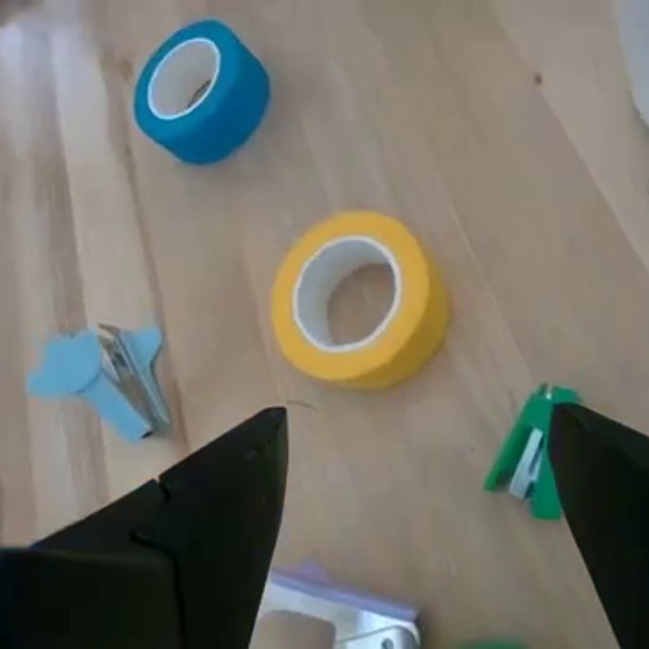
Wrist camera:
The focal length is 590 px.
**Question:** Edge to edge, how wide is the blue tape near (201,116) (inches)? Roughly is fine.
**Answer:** 2 inches.

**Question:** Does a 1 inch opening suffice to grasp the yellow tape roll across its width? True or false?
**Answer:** False.

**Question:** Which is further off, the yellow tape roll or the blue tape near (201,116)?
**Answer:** The blue tape.

